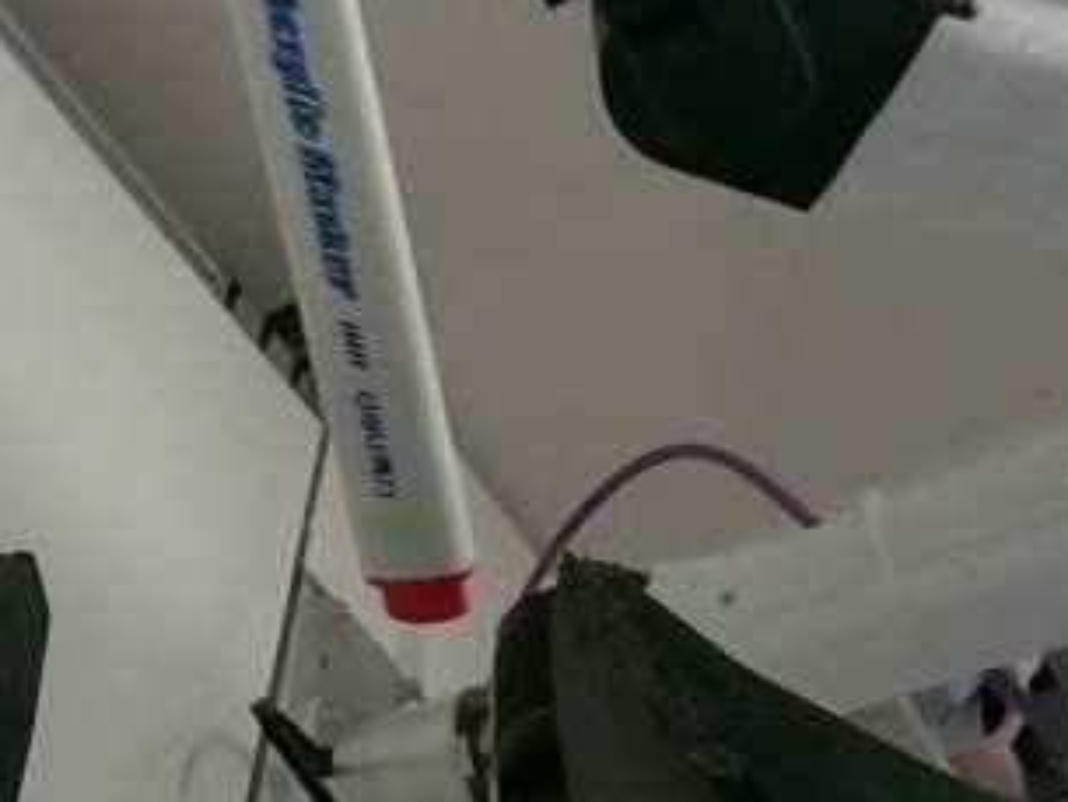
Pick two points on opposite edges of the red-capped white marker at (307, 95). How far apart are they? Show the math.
True size ≈ 1.2 cm
Edge pixels: (254, 107), (373, 81)
Size in pixels = sqrt((373 - 254)^2 + (107 - 81)^2) = 122 px
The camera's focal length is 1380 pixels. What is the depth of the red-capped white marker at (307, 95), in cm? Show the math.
Distance = focal length * true size / size in pixels = 1380 * 1.2 / 122 = 13.6 cm
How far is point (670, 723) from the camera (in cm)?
9.7
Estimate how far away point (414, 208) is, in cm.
75.3
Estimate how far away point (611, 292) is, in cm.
77.4
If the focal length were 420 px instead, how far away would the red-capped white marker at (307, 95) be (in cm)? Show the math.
Distance = focal length * true size / size in pixels = 420 * 1.2 / 122 = 4.1 cm
